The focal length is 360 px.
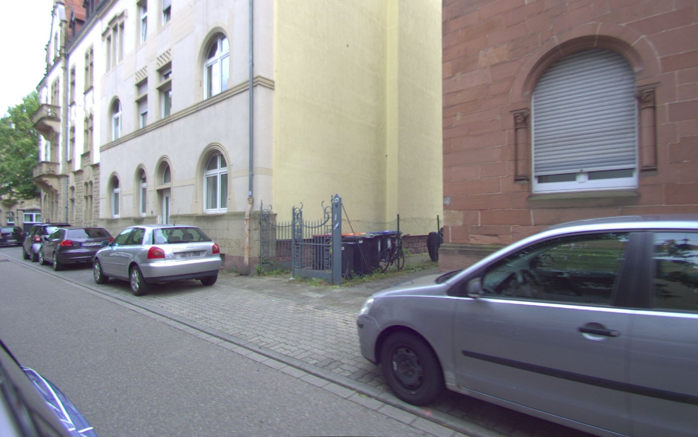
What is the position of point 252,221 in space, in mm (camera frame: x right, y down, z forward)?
(-2500, 128, 10006)

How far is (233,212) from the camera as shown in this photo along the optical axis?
35.0 feet

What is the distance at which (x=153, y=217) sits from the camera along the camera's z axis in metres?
14.5

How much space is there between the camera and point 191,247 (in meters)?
7.49

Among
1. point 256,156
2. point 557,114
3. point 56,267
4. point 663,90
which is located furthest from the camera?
point 56,267

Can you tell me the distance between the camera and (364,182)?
43.8 feet

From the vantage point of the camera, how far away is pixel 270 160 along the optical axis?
10305 mm

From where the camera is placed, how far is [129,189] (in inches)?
644

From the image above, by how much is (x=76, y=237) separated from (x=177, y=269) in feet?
22.5

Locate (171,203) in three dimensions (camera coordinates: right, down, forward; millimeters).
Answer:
(-6743, -529, 14168)

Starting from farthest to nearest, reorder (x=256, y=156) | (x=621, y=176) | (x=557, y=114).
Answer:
(x=256, y=156), (x=557, y=114), (x=621, y=176)

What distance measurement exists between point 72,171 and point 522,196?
25850 millimetres

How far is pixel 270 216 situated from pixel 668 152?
8.34 meters

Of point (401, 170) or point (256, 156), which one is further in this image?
point (401, 170)

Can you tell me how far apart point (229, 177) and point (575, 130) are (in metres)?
9.84

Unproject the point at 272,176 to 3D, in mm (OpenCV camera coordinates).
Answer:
(-2020, -1141, 10309)

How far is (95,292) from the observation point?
764 cm

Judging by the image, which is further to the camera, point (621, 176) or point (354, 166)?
point (354, 166)

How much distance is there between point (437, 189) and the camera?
54.7ft

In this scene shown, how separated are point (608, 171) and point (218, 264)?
7303 mm

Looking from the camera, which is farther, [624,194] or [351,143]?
[351,143]

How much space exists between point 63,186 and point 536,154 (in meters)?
27.6

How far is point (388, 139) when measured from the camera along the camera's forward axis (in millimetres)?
14482
